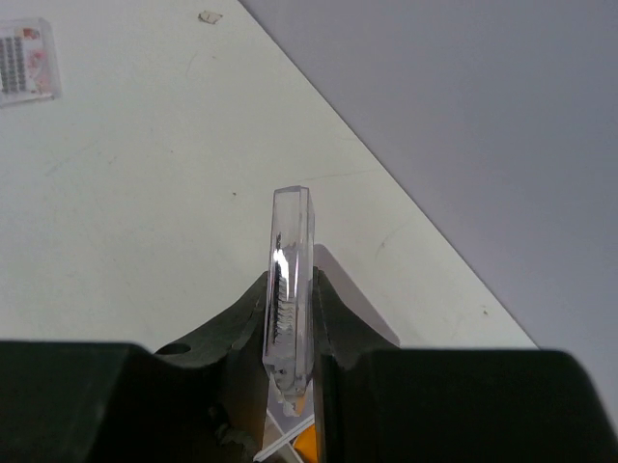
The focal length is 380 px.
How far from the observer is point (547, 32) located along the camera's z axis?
0.232 m

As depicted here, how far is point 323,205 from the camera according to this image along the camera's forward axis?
0.430m

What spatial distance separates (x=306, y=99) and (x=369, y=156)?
0.109 metres

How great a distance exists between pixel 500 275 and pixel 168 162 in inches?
15.03

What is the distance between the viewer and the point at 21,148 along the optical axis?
40.7cm

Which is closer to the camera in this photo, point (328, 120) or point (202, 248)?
point (202, 248)

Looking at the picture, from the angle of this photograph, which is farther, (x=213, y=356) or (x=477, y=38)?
(x=477, y=38)

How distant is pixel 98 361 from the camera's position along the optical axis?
0.108 ft

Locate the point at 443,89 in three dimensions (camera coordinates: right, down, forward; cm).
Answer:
(11.5, -12.7, 32.1)

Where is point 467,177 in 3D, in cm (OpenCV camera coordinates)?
(15.0, -5.6, 35.8)

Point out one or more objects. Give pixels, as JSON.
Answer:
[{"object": "thin clear case", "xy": [292, 241]}]

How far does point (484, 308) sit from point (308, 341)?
36.0 centimetres

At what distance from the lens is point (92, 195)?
40.0cm

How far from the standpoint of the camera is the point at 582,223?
0.286 metres

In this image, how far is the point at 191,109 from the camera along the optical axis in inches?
17.74

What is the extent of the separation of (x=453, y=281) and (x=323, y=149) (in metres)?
0.213

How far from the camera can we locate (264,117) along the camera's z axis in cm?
46.0

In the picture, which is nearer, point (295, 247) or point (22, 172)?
point (295, 247)
